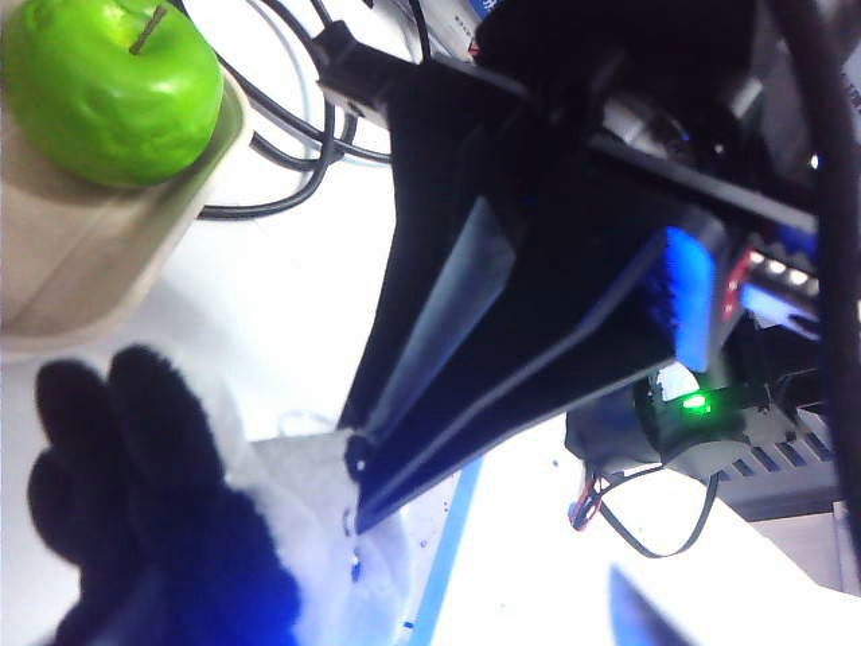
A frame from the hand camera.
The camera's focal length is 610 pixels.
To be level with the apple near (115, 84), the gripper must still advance 6.9 inches.
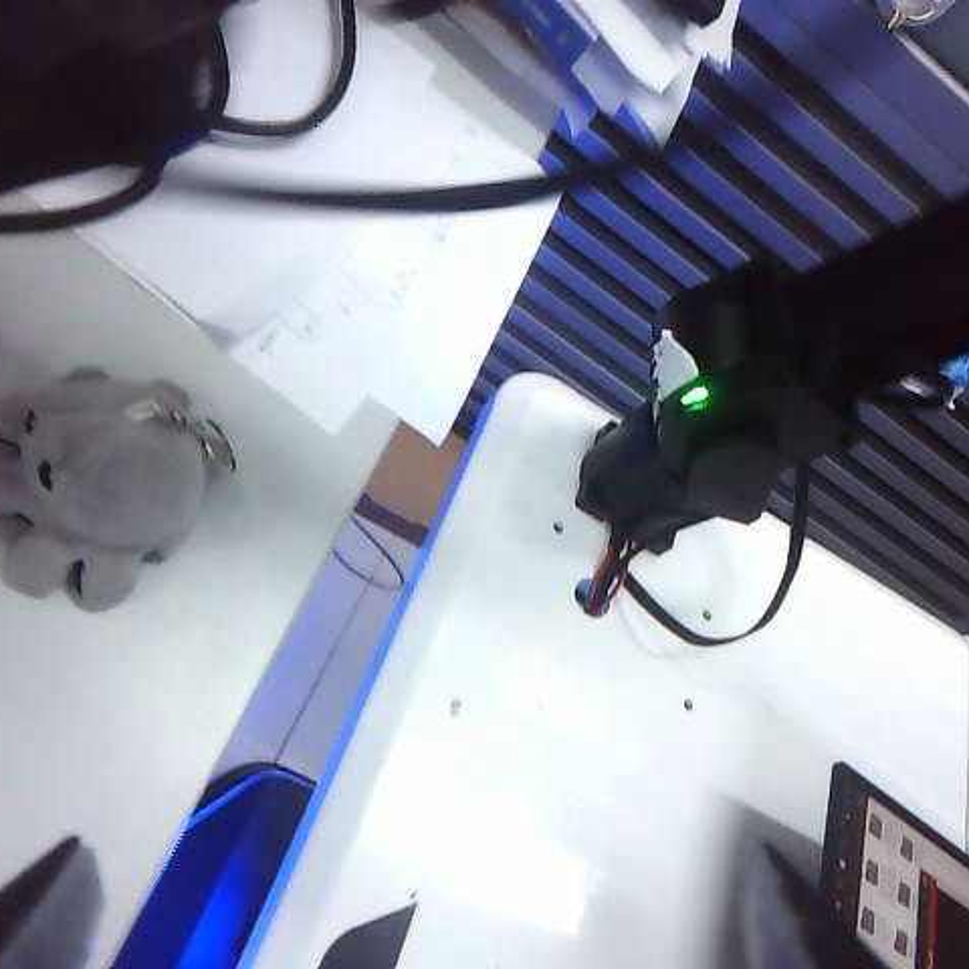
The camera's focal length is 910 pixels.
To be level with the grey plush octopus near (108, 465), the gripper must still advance 8.0 inches.
